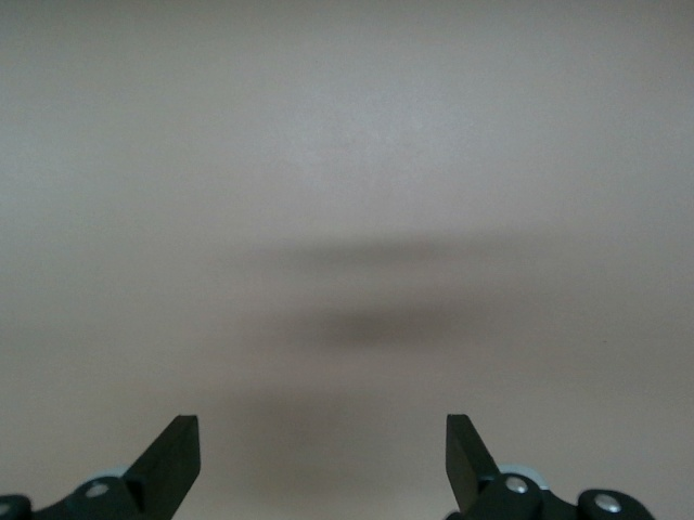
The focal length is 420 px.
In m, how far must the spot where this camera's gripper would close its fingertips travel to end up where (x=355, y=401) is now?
0.354

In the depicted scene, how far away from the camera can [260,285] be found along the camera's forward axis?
485 mm

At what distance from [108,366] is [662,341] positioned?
0.655 meters

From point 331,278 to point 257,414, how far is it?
0.627 feet

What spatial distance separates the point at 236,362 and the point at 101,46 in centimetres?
38.0

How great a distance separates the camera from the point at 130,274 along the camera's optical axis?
1.609 ft

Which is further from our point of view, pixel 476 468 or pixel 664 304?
pixel 664 304

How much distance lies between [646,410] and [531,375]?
0.142 metres

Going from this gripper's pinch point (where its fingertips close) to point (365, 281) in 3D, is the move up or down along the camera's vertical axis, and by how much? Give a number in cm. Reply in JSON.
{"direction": "up", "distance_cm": 4.3}

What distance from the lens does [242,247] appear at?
47.8cm

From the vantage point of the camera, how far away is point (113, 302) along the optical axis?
49.8cm

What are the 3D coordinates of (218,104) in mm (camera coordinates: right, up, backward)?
(-143, 173, -452)

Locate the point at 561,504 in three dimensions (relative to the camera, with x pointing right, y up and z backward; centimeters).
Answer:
(5.3, -6.0, -10.5)

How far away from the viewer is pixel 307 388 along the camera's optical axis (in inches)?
19.79

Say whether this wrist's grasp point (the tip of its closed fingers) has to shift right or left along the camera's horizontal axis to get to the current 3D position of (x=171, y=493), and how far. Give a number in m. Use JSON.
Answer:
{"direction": "left", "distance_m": 0.045}

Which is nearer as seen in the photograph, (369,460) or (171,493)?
(171,493)

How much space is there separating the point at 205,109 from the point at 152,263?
0.608ft

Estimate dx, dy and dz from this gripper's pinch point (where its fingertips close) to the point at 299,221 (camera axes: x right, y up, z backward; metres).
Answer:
(-0.046, 0.111, -0.307)

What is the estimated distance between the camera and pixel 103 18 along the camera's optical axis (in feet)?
1.449

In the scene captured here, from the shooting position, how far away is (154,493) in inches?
4.66

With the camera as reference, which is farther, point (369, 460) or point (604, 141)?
point (369, 460)

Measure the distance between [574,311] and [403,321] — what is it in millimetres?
194

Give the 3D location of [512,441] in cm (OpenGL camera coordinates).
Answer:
(19.5, -21.3, -50.2)

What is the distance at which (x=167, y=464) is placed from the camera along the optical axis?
0.412ft

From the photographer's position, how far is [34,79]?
17.96 inches
